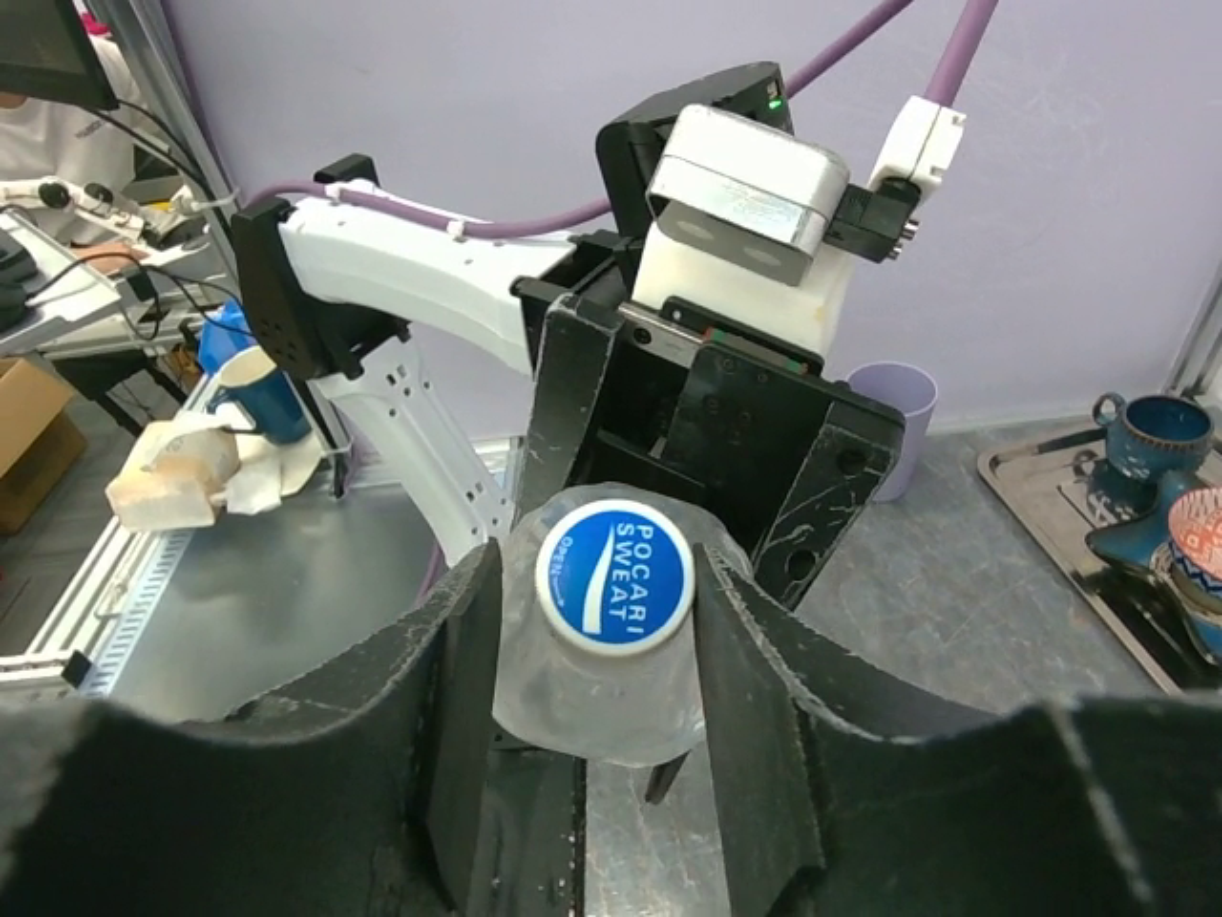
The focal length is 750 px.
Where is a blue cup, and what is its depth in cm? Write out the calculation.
Pixel: (252, 383)
Edges: (224, 365), (288, 444)
Apparent size = √((288 - 224)² + (444 - 365)²) = 102 px
Actual size ≈ 12.4 cm
Distance from the camera = focal length × actual size / apparent size = 750 × 12.4 / 102 = 91.2 cm
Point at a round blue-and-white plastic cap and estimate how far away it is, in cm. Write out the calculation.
Pixel: (613, 568)
Edges: (614, 499), (614, 656)
Apparent size = 656 - 499 = 157 px
Actual size ≈ 2.9 cm
Distance from the camera = focal length × actual size / apparent size = 750 × 2.9 / 157 = 13.9 cm
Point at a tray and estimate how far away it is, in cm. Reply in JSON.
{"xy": [1058, 486], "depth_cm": 76.4}
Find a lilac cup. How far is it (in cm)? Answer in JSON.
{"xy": [902, 386], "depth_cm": 74.0}
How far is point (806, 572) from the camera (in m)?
0.213
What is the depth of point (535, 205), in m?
0.728
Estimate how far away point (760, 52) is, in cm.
64.2
